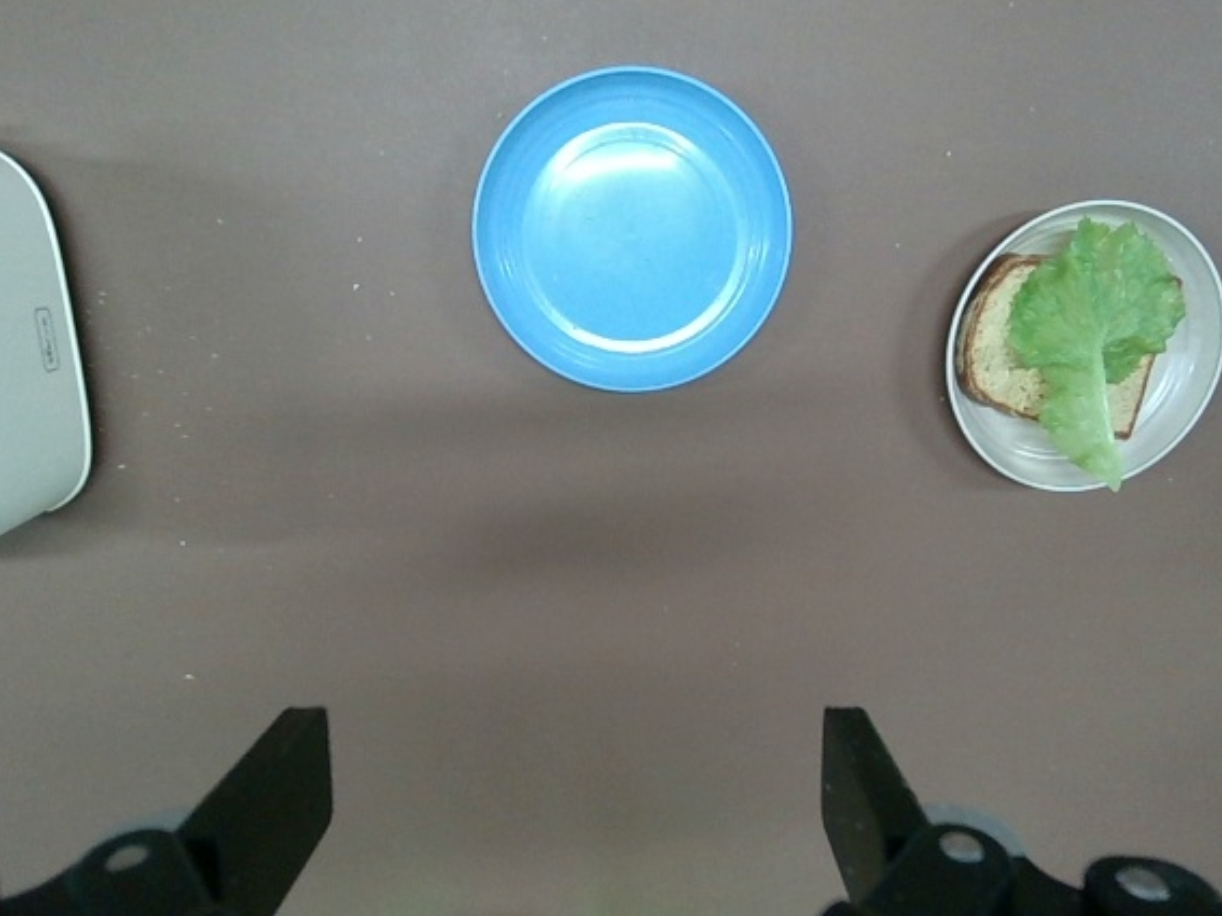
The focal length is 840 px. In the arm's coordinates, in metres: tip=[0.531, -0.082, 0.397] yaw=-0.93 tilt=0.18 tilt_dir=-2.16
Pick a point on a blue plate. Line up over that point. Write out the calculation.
Blue plate: at (632, 216)
Spot straight below the gripper: (578, 351)
Error right in the picture ~ 0.037 m
Error up in the picture ~ 0.085 m
Picture right, in the arm's axes = (cos(yaw), sin(yaw)) = (cos(-0.93), sin(-0.93)) = (0.598, -0.802)
Picture up, in the arm's axes = (-sin(yaw), cos(yaw)) = (0.802, 0.598)
Move = error right * picture right + error up * picture up = 0.037 * (0.598, -0.802) + 0.085 * (0.802, 0.598) = (0.090, 0.021) m
New position = tip + move = (0.531, -0.082) + (0.090, 0.021) = (0.621, -0.061) m
Distance to move = sqrt(0.090**2 + 0.021**2) = 0.092 m
Already lined up (within 0.02 m)? 0.092 >= 0.02, so no
